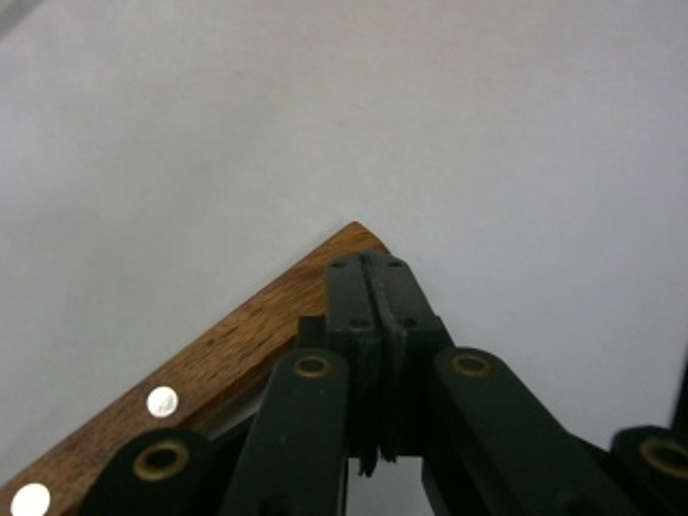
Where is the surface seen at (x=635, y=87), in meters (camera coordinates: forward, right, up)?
(0.151, 0.092, 0.054)

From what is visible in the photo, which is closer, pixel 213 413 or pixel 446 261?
pixel 213 413

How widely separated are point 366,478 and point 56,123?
0.13 m

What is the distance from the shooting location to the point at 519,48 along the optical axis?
0.15 meters

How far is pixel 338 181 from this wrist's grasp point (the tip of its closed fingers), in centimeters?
3.4

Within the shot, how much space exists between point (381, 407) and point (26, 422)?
0.273ft

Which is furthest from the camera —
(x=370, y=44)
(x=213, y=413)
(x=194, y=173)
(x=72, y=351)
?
(x=370, y=44)

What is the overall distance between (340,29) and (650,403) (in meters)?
0.14

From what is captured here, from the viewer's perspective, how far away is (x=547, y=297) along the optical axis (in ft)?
0.40

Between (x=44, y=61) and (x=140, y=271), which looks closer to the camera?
(x=140, y=271)

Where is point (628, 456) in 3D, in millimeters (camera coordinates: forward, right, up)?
(55, 33, -23)

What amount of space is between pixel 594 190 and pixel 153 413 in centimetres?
12.7

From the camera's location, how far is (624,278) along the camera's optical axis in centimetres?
12.6

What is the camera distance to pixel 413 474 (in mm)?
100

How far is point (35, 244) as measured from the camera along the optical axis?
118 millimetres

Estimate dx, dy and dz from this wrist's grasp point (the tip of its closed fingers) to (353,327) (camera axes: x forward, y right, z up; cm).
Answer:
(-3.9, -0.3, -0.4)

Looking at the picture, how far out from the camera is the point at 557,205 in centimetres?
13.3

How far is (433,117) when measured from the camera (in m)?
0.14

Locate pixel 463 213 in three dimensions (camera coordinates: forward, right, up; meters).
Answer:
(0.130, 0.033, 0.012)

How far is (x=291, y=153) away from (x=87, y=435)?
8.6 cm

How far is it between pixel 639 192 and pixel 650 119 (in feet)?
0.09

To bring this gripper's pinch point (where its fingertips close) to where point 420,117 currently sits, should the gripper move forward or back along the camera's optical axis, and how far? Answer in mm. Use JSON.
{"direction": "forward", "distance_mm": 27}

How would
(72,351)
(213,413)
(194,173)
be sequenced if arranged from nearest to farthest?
(213,413) < (72,351) < (194,173)

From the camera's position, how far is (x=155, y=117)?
0.14 metres

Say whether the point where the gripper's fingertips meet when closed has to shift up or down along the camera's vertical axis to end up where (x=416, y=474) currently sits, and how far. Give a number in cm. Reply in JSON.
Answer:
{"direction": "down", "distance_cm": 3.9}

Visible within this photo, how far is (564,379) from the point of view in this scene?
0.377 feet

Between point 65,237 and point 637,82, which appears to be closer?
point 65,237
